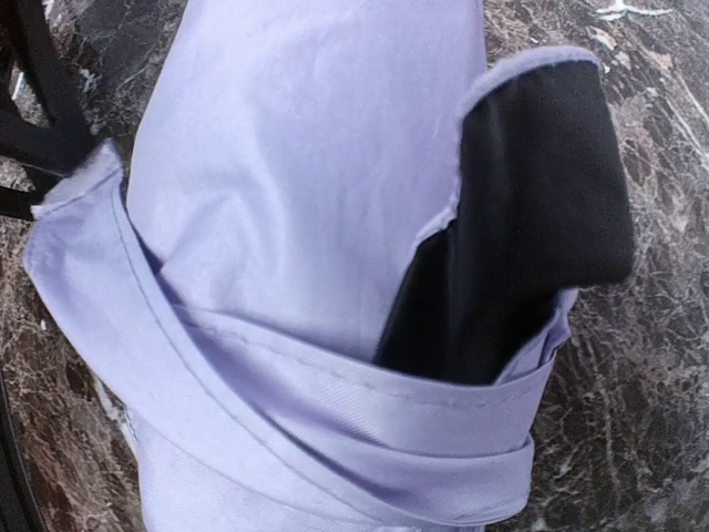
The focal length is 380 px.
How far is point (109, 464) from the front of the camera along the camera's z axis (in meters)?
0.113

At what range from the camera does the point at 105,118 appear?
0.150 meters

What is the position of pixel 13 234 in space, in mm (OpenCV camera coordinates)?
(-171, -17, 144)

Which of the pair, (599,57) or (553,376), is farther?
(599,57)

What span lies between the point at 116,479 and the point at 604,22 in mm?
296

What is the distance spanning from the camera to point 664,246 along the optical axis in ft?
0.347

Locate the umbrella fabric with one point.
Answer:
(288, 222)

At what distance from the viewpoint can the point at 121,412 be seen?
0.117 metres

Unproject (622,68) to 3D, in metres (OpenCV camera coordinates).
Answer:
(0.126, -0.090, 0.124)

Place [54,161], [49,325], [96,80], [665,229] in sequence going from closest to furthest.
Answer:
1. [54,161]
2. [665,229]
3. [49,325]
4. [96,80]

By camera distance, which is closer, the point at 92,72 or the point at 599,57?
the point at 599,57

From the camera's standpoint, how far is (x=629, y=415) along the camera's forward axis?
9.6 centimetres

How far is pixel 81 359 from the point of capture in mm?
123

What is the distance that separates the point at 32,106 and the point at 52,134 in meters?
0.148

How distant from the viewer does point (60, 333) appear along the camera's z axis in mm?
127

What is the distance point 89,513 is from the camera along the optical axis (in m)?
0.109

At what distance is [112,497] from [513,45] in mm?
245

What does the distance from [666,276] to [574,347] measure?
4.9cm
